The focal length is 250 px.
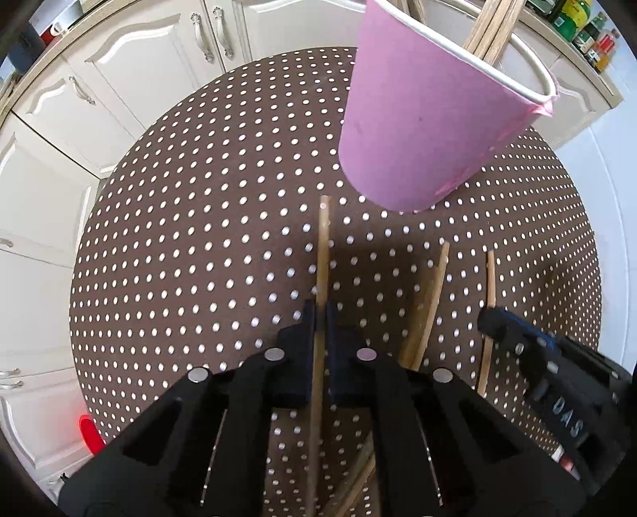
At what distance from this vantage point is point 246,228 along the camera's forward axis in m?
0.127

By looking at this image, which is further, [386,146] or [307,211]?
[307,211]

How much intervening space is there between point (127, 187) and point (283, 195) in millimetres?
115

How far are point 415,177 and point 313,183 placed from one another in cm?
5.8

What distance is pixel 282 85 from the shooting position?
0.492ft

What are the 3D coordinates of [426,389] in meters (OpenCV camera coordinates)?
(0.035, 0.046, 0.064)

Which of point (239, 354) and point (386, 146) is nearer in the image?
point (386, 146)

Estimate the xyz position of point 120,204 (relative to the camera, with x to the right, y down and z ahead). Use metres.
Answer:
(-0.138, -0.029, 0.126)

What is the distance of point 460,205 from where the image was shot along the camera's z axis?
13.7 cm

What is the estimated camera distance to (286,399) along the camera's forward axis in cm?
6.6

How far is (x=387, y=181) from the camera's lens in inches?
4.31

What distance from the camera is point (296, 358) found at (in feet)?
0.262

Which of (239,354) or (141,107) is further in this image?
(141,107)

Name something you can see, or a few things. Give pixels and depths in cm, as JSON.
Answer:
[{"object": "pink cup", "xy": [418, 131], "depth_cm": 7.4}]

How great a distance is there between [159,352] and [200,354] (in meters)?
0.029

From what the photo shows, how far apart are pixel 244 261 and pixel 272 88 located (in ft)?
0.407

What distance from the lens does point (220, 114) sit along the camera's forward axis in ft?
0.468

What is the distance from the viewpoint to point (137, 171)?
13.2 centimetres
